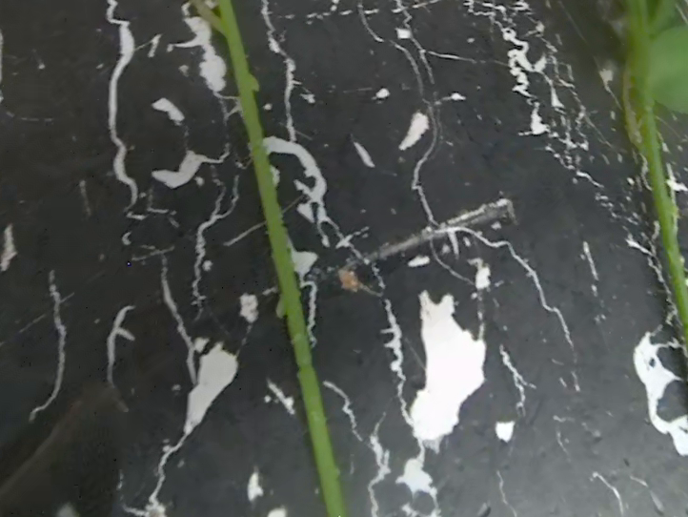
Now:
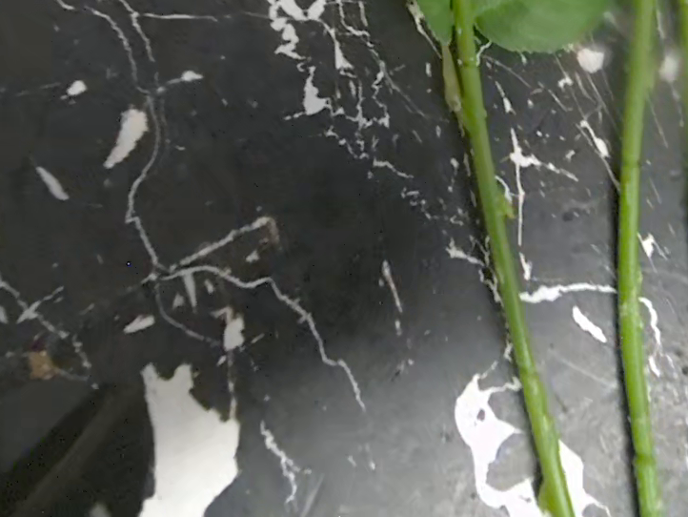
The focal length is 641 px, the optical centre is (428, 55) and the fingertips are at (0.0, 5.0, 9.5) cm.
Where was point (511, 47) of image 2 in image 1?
[670, 107]
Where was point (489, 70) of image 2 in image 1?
[654, 121]
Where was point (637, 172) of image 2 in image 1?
out of view
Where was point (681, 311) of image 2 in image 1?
out of view
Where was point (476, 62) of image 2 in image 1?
[650, 112]
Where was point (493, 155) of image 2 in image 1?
[662, 178]
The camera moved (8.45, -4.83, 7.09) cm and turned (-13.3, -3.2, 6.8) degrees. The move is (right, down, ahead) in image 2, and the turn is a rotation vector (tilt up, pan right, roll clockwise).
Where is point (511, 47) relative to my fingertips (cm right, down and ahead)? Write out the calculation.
Match in image 1: (670, 107)
Lens distortion: small
With the camera's turn undone = (670, 107) rotated by (13.3, 3.2, -6.8) degrees = (711, -75)
Disparity in x = 711 - 511 = 200 px
Pixels from centre = 711 - 428 = 283 px
Depth = (focal length * move right - pixels from centre * move ahead) / disparity = (641 * 8.45 - 283 * 7.09) / 200 = (5416.45 - 2006.47) / 200 = 3409.98 / 200 = 17.0 cm
Right of the camera = (x - centre x) * depth / focal length = (511 - 428) * 17.0 / 641 = 2.2 cm
Down from the camera = (y - centre y) * depth / focal length = (47 - 55) * 17.0 / 641 = -0.2 cm
From the fingertips = (right, down, depth) - fingertips = (2.2, -0.2, 17.0) - (0.0, 5.0, 9.5) = (2.2, -5.2, 7.5) cm
If I closed now, would that point be between the fingertips? no
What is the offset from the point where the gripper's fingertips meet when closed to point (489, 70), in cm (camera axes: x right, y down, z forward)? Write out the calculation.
Match in image 1: (654, 121)
Lens distortion: small
With the camera's turn undone = (654, 121) rotated by (13.3, 3.2, -6.8) degrees = (695, -59)
Disparity in x = 695 - 489 = 206 px
Pixels from centre = 695 - 428 = 267 px
Depth = (focal length * move right - pixels from centre * move ahead) / disparity = (641 * 8.45 - 267 * 7.09) / 206 = (5416.45 - 1893.03) / 206 = 3523.42 / 206 = 17.1 cm
Right of the camera = (x - centre x) * depth / focal length = (489 - 428) * 17.1 / 641 = 1.6 cm
Down from the camera = (y - centre y) * depth / focal length = (70 - 55) * 17.1 / 641 = 0.4 cm
From the fingertips = (right, down, depth) - fingertips = (1.6, 0.4, 17.1) - (0.0, 5.0, 9.5) = (1.6, -4.6, 7.6) cm
If I closed now, would that point be between the fingertips? no
